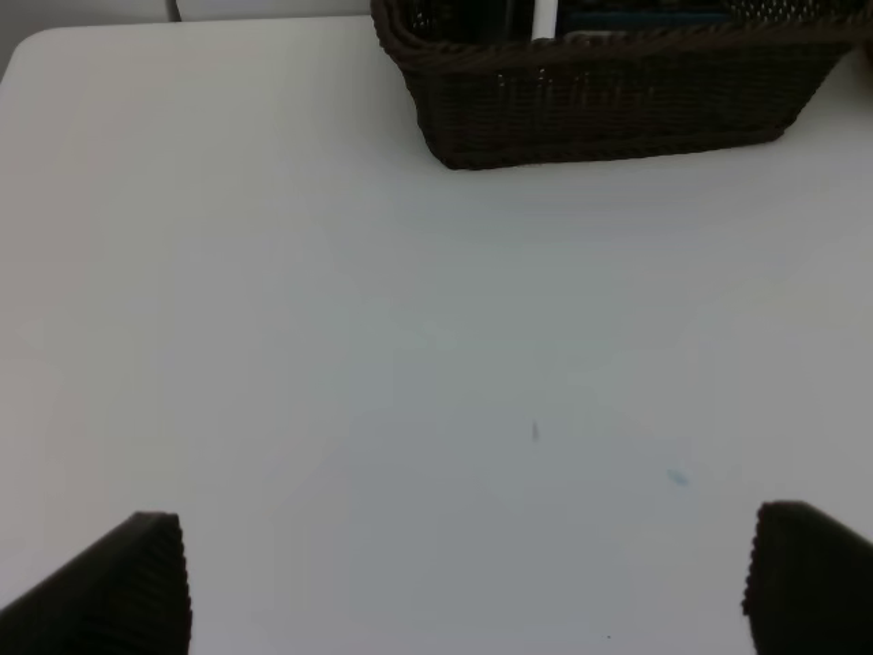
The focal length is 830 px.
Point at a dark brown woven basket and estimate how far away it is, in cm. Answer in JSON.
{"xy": [614, 101], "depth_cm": 48.5}
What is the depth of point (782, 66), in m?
0.47
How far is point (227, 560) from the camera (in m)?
0.38
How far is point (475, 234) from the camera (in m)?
0.50
